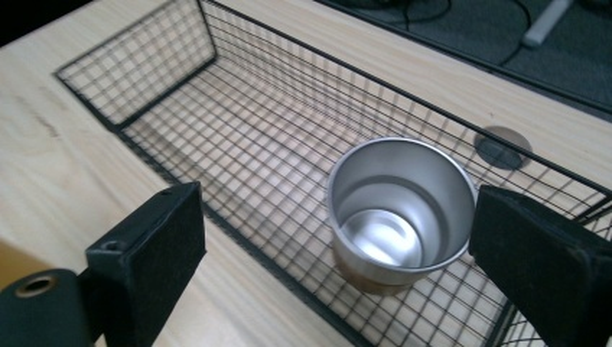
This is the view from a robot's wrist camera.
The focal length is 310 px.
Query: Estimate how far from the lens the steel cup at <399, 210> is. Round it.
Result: The camera is 0.23 meters from the steel cup at <399, 210>.
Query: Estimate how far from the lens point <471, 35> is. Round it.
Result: The camera is 1.38 meters from point <471, 35>.
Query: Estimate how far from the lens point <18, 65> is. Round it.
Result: The camera is 0.38 meters from point <18, 65>.
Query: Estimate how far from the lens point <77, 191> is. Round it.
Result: The camera is 0.28 meters from point <77, 191>.
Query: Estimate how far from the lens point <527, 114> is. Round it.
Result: The camera is 0.30 meters from point <527, 114>.
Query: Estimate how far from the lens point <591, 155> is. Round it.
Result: The camera is 0.27 meters from point <591, 155>.
